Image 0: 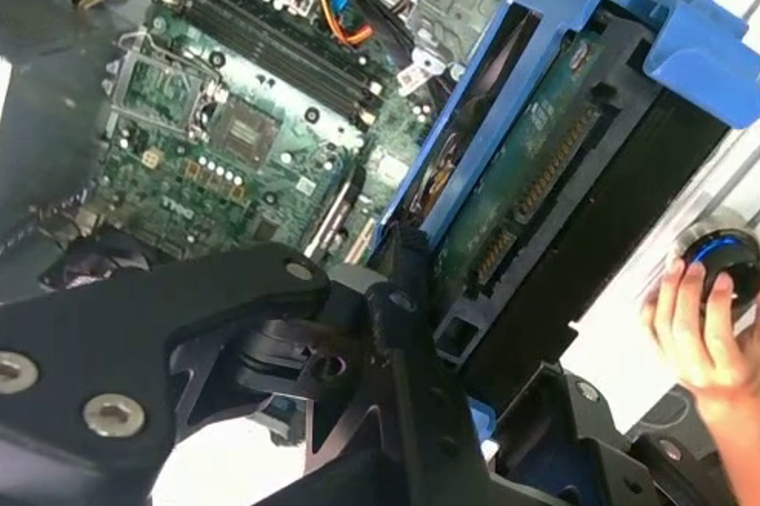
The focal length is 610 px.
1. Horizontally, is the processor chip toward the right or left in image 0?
Left.
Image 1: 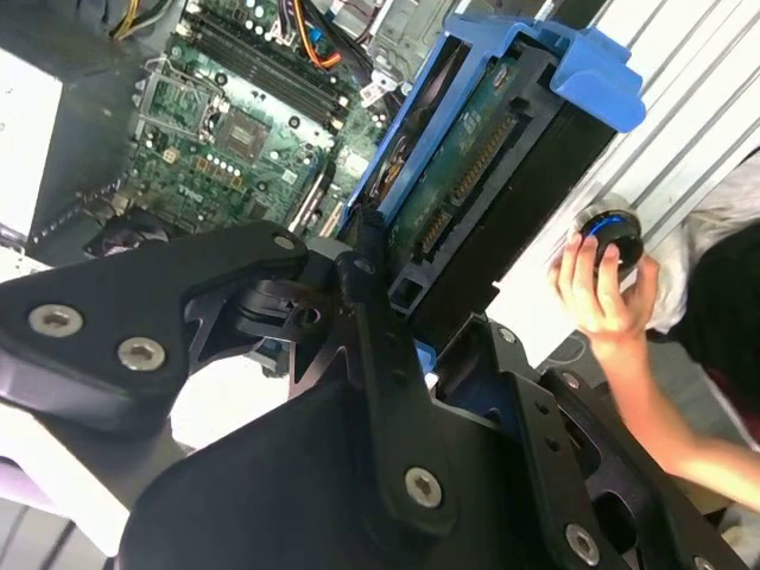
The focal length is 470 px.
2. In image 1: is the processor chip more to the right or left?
Left.
